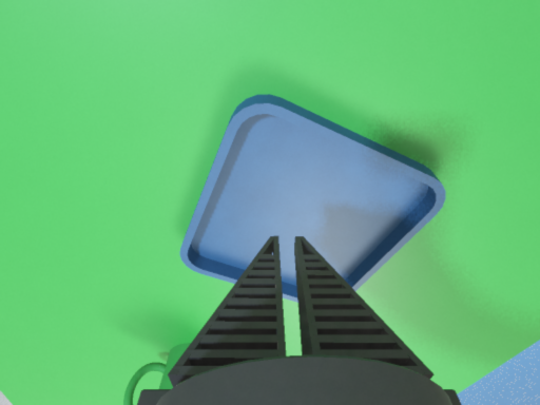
Relative to the gripper, the spot at (507, 316) is on the right.
The horizontal offset in the image from the tool tip to the tray at pixel (305, 196) is 21 millimetres to the right.
The left/right gap between the gripper fingers and the spot at (476, 290) measures 207 millimetres to the right.
The fingertips would draw even with the tray at pixel (305, 196) after a forward move of 92 millimetres.
To bring the tool in line with the spot at (464, 115), nudge it right.
